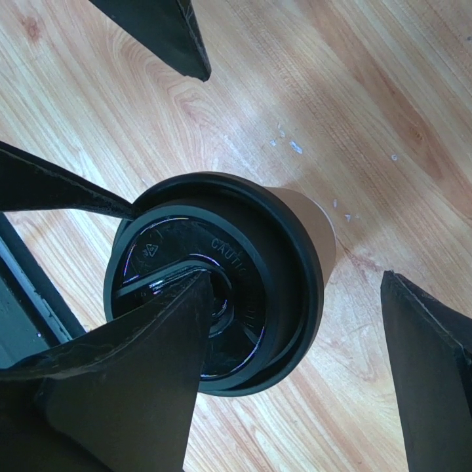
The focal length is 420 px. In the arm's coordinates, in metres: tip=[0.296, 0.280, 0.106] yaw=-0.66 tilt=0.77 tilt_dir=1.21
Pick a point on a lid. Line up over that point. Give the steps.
Lid: pixel (272, 255)
Spot straight below the gripper: (295, 283)
Gap right in the image ≈ -0.006 m
Gap up in the image ≈ 0.011 m
Image right, in the arm's axes = (cos(yaw), sin(yaw)) = (cos(-0.66), sin(-0.66)) = (0.790, -0.613)
Image up, in the arm's axes = (-sin(yaw), cos(yaw)) = (0.613, 0.790)
Move = gap right · image right + gap up · image up = -0.006 · (0.790, -0.613) + 0.011 · (0.613, 0.790) = (0.002, 0.012) m
New position = tip + move = (0.296, 0.280) + (0.002, 0.012) = (0.298, 0.292) m
Length of the move = √(0.002² + 0.012²) = 0.012 m
Lined up before moving (within 0.02 m)? 0.012 < 0.02, so yes
